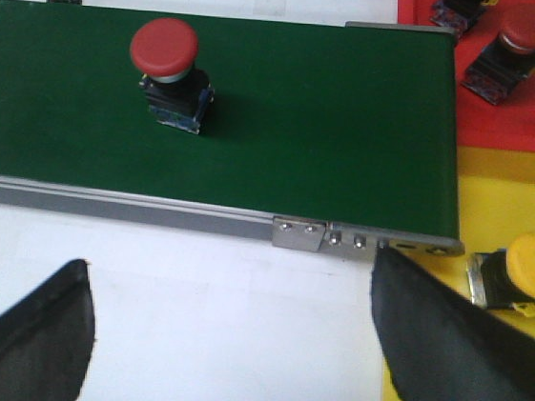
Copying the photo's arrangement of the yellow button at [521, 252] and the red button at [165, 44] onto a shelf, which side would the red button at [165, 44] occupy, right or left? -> Left
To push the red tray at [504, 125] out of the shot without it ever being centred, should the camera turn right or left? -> Left
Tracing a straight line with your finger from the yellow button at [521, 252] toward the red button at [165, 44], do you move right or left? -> Left
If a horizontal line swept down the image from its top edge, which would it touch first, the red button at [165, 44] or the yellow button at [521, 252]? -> The red button
